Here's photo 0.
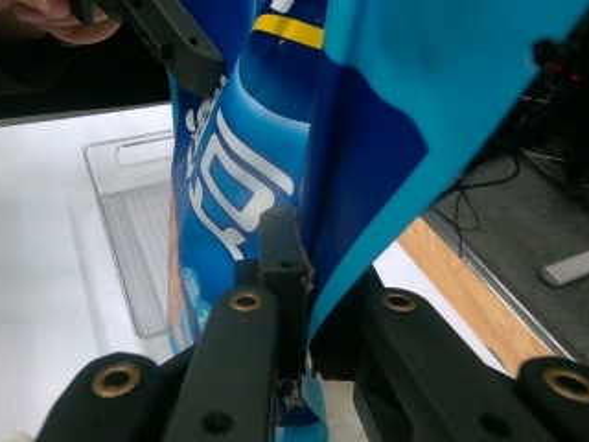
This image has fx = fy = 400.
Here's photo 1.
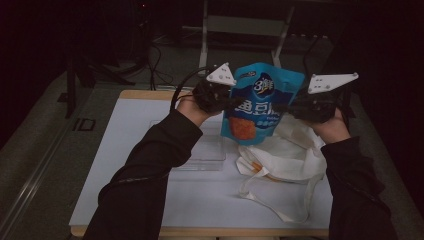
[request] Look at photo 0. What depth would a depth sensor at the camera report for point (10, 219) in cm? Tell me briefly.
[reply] It's about 44.1 cm away.
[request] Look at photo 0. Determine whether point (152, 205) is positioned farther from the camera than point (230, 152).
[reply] yes
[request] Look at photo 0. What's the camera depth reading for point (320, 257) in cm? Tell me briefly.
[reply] Approximately 8.3 cm.
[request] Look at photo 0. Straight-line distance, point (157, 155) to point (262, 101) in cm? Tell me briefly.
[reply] Looks like 46.9 cm.
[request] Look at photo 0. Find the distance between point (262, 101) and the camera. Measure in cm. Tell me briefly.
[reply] 10.6 cm, roughly.
